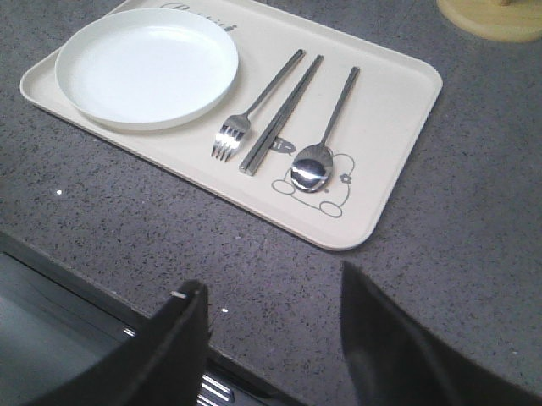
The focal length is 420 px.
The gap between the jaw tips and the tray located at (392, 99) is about 14.7 inches.
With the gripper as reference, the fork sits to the left.
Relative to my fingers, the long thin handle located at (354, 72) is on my right.
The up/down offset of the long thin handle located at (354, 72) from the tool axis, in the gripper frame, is 1.3 inches up.
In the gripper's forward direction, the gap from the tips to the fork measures 11.5 inches.
